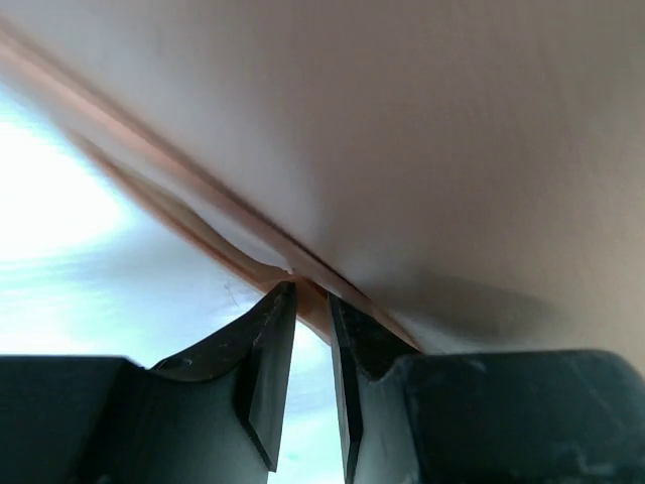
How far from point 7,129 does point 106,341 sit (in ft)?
0.360

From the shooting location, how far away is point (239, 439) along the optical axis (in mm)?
73

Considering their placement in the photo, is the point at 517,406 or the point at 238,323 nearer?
the point at 517,406

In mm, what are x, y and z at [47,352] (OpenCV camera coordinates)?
(-137, 54, 189)

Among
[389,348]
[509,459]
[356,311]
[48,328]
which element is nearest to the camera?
[509,459]

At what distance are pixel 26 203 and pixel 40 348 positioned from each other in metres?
0.070

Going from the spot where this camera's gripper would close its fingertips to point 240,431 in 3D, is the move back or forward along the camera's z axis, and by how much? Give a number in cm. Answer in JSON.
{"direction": "back", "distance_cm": 7.6}

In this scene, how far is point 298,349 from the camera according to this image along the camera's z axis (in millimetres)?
246

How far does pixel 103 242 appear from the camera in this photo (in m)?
0.197

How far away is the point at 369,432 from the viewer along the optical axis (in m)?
0.055

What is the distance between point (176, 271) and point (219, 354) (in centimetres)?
14.2

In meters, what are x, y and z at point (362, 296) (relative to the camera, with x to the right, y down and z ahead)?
(0.013, 0.019, 0.139)

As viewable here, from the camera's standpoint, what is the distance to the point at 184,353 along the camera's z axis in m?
0.083

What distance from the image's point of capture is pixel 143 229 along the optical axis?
7.91 inches

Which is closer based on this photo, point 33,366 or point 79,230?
point 33,366

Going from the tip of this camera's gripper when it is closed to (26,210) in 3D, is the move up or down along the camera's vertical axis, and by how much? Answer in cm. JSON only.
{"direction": "up", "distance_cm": 3.2}

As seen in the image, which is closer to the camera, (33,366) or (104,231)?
(33,366)

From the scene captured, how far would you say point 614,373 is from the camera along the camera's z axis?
3.3 cm

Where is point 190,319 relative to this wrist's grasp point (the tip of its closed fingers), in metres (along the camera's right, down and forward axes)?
(-0.069, 0.026, 0.068)

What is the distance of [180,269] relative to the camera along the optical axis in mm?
211

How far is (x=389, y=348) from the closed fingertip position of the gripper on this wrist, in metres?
0.068

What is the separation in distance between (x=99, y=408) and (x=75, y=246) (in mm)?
190

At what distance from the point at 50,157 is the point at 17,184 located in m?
0.019

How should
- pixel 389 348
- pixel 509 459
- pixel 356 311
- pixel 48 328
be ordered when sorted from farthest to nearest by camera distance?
pixel 48 328 > pixel 356 311 > pixel 389 348 > pixel 509 459

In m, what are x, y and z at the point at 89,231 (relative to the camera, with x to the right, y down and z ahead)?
(-0.118, -0.006, 0.194)

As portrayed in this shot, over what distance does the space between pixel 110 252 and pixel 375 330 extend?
160 millimetres

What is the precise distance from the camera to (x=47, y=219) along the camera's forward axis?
0.610 ft
